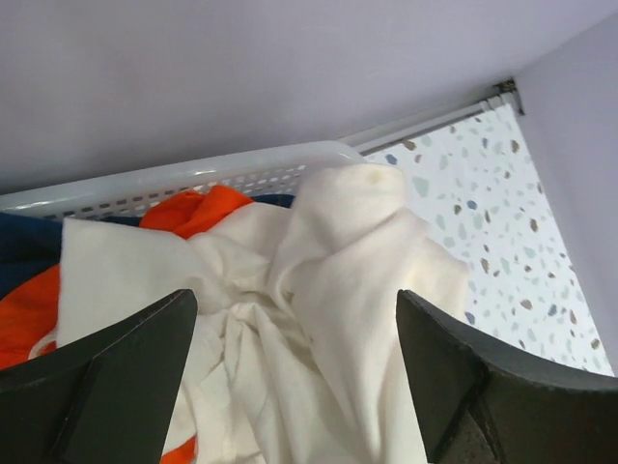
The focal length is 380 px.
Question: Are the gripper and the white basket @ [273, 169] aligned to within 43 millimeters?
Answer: No.

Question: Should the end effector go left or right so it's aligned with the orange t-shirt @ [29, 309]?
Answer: Left.

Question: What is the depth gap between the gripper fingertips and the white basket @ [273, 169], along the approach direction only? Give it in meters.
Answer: 0.150 meters.

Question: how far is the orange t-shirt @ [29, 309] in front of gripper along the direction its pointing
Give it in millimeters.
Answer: 37 millimeters.

